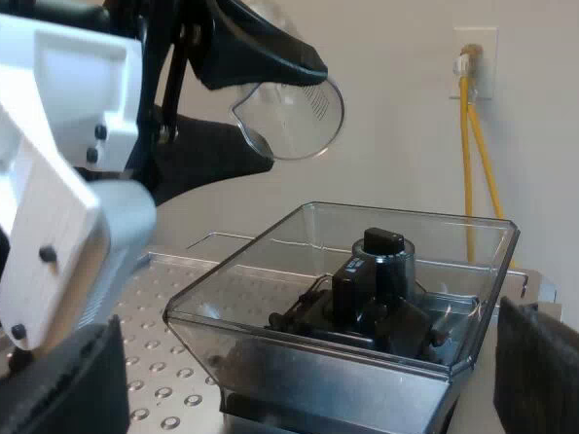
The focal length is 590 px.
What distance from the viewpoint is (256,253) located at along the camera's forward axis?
1.152ft

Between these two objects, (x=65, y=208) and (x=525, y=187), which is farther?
(x=525, y=187)

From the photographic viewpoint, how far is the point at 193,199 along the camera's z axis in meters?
1.365

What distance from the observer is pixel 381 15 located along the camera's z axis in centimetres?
103.7

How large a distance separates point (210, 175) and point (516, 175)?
34.50 inches

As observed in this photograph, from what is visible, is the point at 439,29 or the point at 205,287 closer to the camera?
the point at 205,287

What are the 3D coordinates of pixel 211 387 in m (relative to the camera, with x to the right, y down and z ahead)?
(-0.045, 0.100, 0.347)

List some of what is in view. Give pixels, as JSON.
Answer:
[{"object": "clear bean hopper", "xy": [375, 263]}]

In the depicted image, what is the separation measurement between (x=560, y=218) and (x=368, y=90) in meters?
0.410

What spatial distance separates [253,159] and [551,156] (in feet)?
2.758

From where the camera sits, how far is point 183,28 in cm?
24.3

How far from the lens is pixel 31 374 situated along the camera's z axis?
80 mm

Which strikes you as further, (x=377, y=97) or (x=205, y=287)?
(x=377, y=97)

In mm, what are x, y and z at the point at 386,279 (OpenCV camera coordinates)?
(53, 34, 323)

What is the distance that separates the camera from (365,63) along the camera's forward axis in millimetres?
1083

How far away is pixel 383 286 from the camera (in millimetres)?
323

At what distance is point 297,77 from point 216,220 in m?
1.123

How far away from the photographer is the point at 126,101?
0.769 ft
